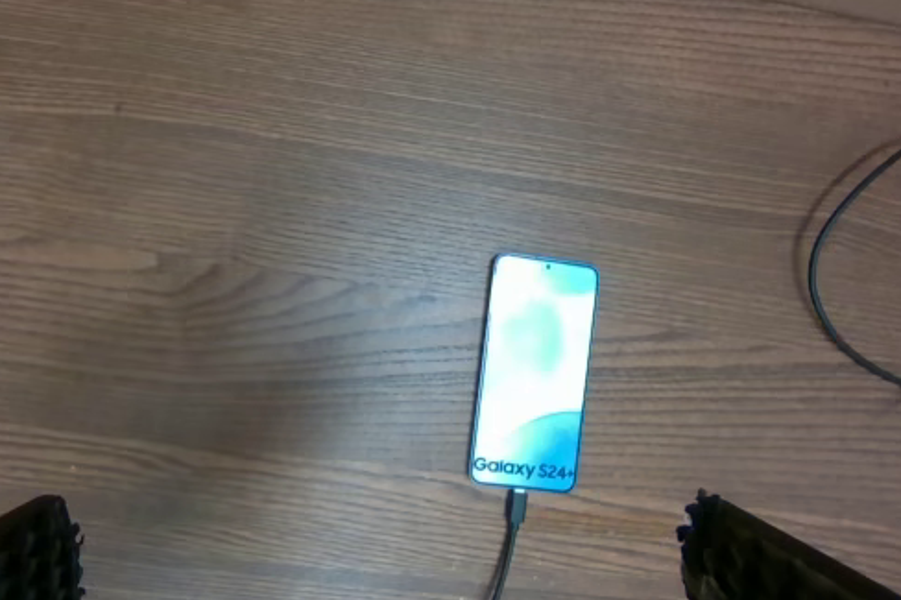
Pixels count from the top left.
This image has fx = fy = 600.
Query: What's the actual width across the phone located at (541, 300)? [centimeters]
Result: Around 7.5 centimeters.
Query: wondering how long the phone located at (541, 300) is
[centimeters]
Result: Around 15.7 centimeters.
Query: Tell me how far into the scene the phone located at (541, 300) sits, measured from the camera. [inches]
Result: Around 16.2 inches.
